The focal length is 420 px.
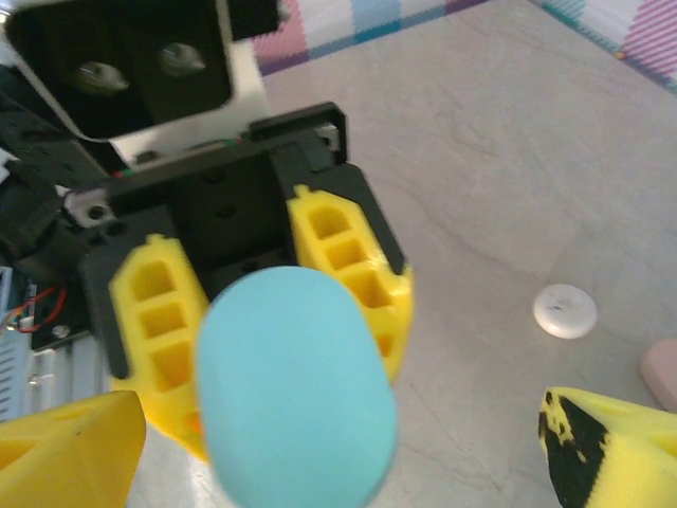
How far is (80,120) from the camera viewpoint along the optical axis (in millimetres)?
98

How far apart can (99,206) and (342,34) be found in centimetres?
69.1

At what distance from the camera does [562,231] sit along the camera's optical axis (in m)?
0.420

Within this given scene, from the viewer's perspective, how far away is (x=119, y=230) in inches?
4.80

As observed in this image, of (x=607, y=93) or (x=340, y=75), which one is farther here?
(x=340, y=75)

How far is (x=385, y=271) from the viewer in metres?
0.117

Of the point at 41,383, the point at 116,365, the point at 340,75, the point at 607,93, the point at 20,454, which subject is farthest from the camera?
the point at 340,75

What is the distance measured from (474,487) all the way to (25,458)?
0.318m

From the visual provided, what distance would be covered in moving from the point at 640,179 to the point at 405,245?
26.4cm

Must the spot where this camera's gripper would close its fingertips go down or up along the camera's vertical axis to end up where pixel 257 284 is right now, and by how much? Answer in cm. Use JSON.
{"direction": "up", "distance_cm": 2.8}

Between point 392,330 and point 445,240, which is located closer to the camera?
point 392,330

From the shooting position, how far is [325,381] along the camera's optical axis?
0.084 m

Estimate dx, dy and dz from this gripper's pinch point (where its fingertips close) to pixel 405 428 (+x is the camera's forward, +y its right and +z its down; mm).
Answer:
(244, 57, 105)

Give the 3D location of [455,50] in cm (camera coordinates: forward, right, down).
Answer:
(62.9, 18.6, -31.2)

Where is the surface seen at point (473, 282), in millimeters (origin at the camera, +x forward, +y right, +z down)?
(402, 135, 26)

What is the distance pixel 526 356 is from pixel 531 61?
0.444 metres

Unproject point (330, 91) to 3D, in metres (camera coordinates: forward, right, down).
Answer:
(0.612, -0.004, -0.242)

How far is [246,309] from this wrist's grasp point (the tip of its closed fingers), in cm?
3.1

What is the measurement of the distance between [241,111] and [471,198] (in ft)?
1.211

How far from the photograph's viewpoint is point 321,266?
0.382ft

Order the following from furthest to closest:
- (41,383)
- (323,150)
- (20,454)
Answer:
(41,383) > (323,150) > (20,454)

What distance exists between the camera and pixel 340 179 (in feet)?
0.419

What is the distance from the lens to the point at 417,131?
536mm

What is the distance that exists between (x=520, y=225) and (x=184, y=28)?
410 millimetres

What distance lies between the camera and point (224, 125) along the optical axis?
0.467 ft

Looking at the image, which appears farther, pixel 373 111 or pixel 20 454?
pixel 373 111

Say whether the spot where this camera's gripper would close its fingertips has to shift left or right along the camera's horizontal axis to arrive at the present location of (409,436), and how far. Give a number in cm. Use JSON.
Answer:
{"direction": "right", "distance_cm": 6.0}
